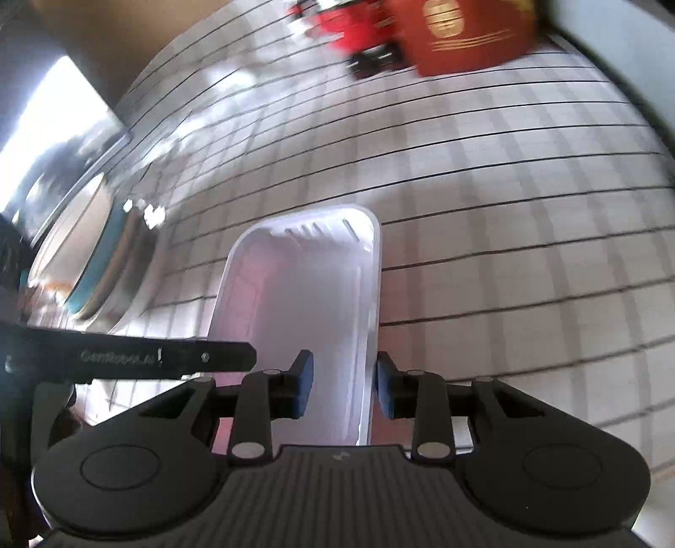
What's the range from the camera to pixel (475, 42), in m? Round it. 0.24
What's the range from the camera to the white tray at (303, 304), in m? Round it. 0.20
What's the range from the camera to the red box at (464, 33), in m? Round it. 0.23
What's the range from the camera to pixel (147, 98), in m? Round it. 0.42
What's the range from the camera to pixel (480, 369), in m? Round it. 0.16
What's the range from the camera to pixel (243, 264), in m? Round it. 0.19
